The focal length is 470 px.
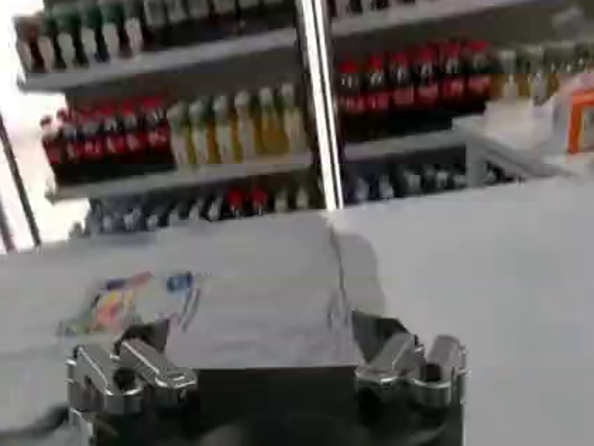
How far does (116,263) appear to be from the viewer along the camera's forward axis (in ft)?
1.846

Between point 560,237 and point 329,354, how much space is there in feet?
0.929

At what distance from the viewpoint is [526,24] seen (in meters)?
1.320

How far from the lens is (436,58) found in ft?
4.136

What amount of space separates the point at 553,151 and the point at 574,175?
20.4 cm

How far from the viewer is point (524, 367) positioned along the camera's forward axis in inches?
13.24

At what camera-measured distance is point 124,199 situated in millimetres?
1510

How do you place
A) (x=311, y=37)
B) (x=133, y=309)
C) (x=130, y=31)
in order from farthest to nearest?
(x=130, y=31), (x=311, y=37), (x=133, y=309)

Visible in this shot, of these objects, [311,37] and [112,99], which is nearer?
[311,37]

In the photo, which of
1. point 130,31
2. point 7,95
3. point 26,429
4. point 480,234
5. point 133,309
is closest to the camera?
point 26,429

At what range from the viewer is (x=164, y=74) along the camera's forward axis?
4.591ft

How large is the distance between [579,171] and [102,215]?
133.5 centimetres

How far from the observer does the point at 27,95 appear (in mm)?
1976

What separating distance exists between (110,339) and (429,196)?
16.91 inches

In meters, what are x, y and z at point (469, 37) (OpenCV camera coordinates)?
(0.468, -0.509, 1.338)

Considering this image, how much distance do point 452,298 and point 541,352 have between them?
3.37 inches

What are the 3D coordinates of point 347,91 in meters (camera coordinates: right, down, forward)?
(0.132, -0.353, 1.278)

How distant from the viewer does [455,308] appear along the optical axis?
40.7 centimetres

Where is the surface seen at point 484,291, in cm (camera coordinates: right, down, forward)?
(16.2, 6.0, 42.4)

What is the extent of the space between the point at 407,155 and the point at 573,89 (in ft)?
2.139

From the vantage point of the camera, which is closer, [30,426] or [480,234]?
[30,426]

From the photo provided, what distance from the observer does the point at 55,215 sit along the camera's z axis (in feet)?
7.190

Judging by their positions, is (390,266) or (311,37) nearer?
(390,266)
